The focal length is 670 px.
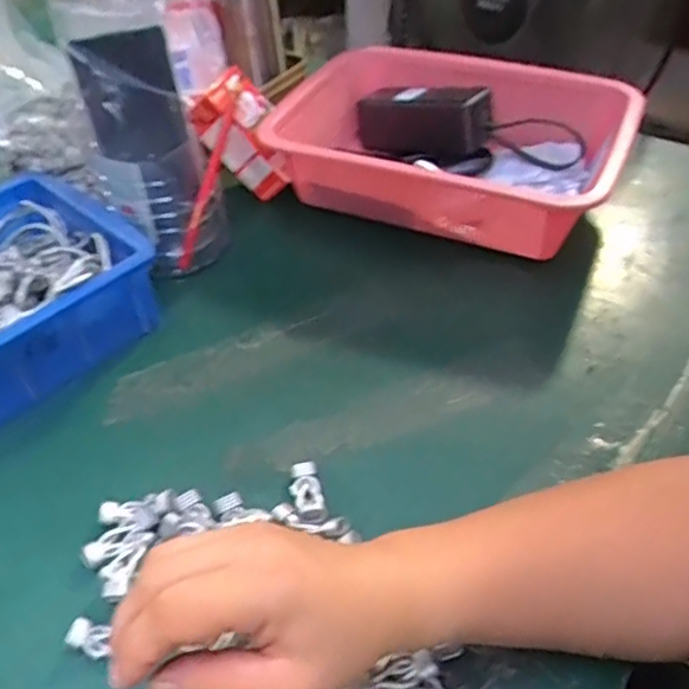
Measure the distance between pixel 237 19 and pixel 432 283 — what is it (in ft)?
1.08

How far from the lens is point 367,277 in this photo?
0.66 meters

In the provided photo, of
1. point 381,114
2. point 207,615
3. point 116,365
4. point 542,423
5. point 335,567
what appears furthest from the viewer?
point 381,114

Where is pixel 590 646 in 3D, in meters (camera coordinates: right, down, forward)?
(0.116, 0.143, 0.318)

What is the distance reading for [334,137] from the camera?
0.67m

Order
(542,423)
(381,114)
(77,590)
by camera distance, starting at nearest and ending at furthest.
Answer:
(77,590) → (542,423) → (381,114)

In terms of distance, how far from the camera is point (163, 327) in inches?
20.60

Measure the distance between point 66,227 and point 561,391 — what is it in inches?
16.18

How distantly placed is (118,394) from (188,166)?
7.80 inches

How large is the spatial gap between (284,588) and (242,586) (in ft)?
0.05

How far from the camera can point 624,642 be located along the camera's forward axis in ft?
1.04

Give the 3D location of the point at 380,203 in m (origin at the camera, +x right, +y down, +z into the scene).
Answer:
(0.031, -0.122, 0.580)

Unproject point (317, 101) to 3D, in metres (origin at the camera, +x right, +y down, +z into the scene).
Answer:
(-0.026, -0.233, 0.643)

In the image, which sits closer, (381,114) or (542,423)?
(542,423)

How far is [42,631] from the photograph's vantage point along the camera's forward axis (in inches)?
13.99

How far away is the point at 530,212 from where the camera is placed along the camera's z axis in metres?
0.50

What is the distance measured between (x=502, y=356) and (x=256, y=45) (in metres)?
0.42

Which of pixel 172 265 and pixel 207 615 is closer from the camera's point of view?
pixel 207 615

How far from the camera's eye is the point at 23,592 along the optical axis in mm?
371

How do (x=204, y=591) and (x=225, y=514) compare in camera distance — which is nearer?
(x=204, y=591)

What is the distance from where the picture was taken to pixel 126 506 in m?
0.41

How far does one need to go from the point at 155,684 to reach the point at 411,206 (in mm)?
414

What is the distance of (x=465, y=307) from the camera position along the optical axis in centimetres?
63.7
